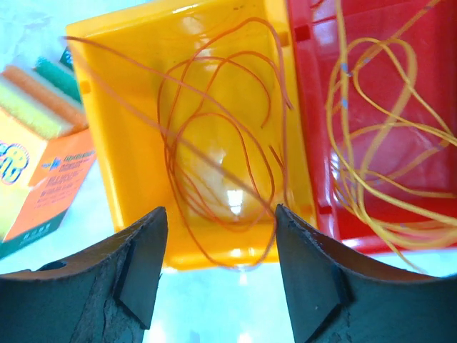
required lateral move for the yellow bin at pixel (161, 33) = Left
TCP to the red basket at pixel (376, 19) along tool axis = 12.4 centimeters
the yellow bin at pixel (161, 33) offset from the jaw tips along pointing direction = 8.8 centimeters
L/R offset from the gripper to the red basket at pixel (376, 19) = 10.7 centimeters to the right
the sponge box at pixel (43, 171) left/right of gripper = Left
the sponge box at pixel (43, 171) camera distance = 19.7 centimeters
